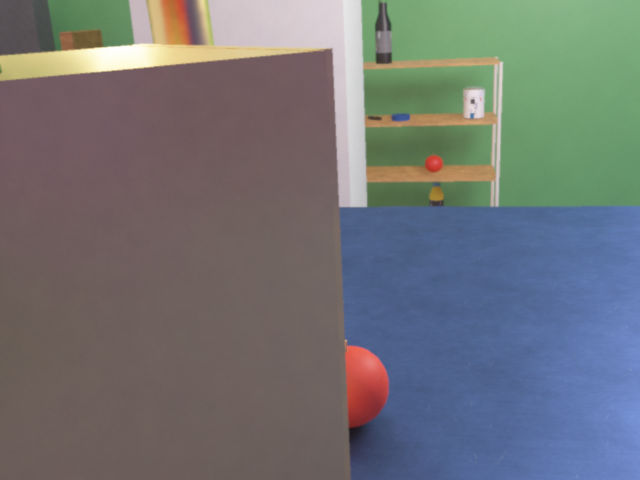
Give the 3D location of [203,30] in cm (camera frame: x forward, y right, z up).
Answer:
(68.4, -11.3, 20.4)

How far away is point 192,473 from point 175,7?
1.443 feet

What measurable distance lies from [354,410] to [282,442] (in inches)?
4.87

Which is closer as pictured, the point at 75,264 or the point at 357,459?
the point at 75,264

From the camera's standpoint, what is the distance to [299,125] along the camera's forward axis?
0.411 metres

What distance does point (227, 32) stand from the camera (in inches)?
72.05

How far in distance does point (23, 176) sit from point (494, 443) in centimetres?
41.8

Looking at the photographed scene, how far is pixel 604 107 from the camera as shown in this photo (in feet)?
9.218

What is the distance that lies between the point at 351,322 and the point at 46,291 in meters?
0.492

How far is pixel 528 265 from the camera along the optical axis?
943mm

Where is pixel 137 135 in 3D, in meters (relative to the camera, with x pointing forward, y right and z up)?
(0.353, -0.092, 0.052)

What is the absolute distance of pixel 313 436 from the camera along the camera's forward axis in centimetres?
47.5

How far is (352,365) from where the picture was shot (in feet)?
1.894

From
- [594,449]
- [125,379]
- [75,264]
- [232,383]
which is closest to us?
[75,264]

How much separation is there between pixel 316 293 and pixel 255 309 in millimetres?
46

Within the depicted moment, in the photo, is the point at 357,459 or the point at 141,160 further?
the point at 357,459

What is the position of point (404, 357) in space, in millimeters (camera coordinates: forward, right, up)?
(715, 86, -119)

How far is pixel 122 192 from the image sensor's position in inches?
13.98

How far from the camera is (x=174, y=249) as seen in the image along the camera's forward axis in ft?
1.246

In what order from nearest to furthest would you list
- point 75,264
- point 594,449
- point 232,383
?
point 75,264 → point 232,383 → point 594,449

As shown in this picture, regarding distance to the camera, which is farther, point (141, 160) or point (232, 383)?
point (232, 383)

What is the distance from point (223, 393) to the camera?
1.382 feet

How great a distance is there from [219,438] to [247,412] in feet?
0.075
